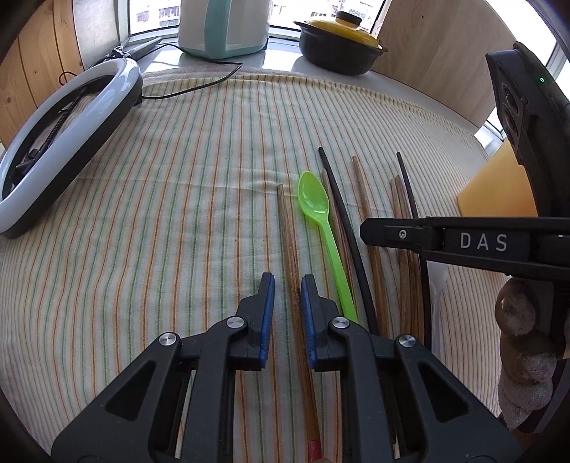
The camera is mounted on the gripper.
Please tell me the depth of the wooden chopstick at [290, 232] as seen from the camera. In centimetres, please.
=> approx. 14.6 cm
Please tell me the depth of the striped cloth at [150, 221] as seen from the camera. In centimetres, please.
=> approx. 12.8 cm
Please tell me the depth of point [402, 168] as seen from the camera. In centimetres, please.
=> approx. 19.8 cm
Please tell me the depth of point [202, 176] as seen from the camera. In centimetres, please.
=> approx. 15.3 cm
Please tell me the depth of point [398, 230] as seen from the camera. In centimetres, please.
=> approx. 11.9 cm
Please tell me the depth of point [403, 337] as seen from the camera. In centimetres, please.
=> approx. 6.6 cm
